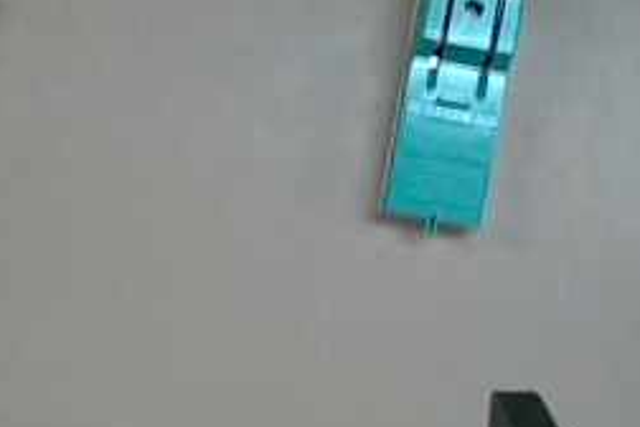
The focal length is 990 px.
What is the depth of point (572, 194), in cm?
45.3
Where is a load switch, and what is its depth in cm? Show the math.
Pixel: (458, 92)
Edge pixels: (407, 60), (507, 79)
Size in the image = √((507 - 407)² + (79 - 60)²) = 102 px
Physical size ≈ 4.4 cm
Distance = focal length × physical size / size in the image = 990 × 4.4 / 102 = 42.7 cm
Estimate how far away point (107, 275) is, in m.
0.45
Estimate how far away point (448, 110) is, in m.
0.43
